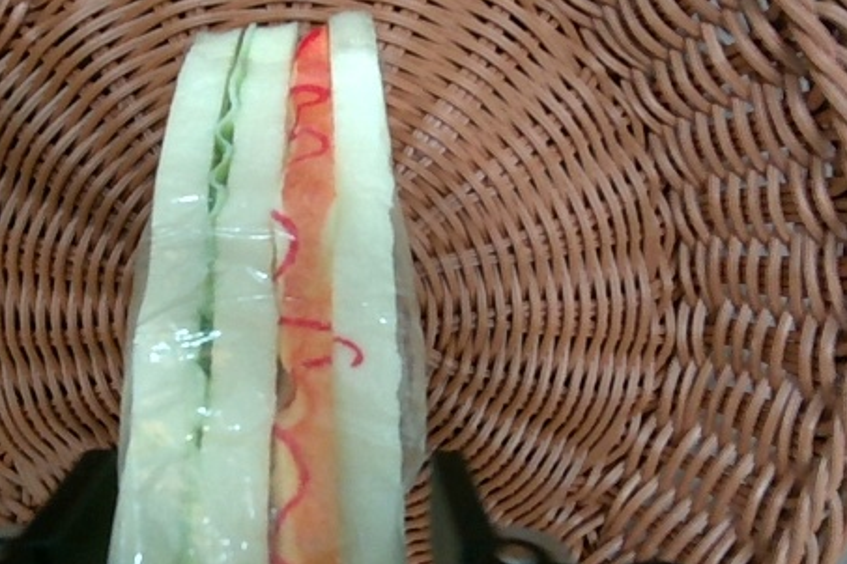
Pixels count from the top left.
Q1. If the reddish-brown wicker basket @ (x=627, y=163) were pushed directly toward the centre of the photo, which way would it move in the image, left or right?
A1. Left

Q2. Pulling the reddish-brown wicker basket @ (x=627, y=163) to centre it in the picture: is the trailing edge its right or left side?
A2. Right

